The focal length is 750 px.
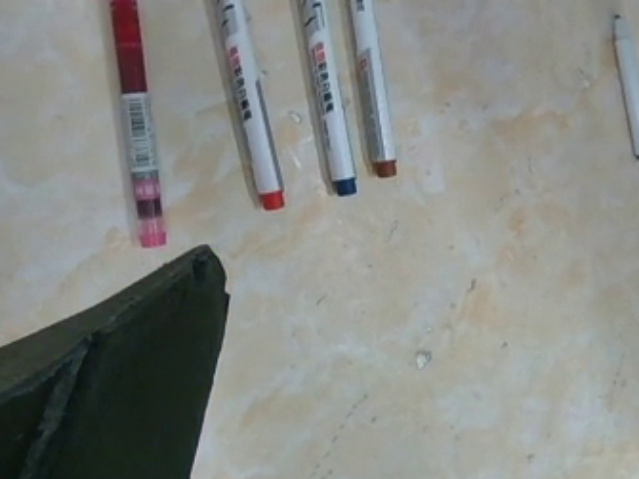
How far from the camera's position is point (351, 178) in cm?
32.6

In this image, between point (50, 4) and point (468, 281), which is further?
point (468, 281)

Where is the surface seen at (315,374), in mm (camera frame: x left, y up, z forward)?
(1, -59, 338)

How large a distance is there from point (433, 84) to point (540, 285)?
0.121 metres

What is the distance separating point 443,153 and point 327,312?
0.305 feet

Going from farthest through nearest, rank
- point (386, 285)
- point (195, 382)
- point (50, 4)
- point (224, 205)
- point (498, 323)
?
point (498, 323) > point (386, 285) > point (224, 205) > point (50, 4) > point (195, 382)

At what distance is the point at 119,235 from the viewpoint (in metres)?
0.301

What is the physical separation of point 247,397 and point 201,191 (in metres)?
0.088

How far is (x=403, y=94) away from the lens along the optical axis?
342 mm

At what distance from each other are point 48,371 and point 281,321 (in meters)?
0.237

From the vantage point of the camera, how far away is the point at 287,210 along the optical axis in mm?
326

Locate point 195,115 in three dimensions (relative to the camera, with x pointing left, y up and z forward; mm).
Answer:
(49, 50, 308)

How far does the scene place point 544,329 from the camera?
1.269 ft

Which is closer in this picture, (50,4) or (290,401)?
(50,4)

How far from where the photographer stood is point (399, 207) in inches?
13.65

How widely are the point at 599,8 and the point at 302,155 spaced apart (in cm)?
19.3

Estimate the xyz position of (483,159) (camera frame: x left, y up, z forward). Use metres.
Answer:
(-0.082, 0.040, 0.363)

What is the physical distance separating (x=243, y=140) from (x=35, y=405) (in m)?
0.234

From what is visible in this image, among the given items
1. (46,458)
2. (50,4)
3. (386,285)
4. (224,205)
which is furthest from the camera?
(386,285)

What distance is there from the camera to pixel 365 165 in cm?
33.8

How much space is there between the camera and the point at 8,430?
0.085 meters

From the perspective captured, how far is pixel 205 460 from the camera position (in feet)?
1.059

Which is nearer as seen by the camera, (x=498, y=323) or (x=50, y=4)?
(x=50, y=4)
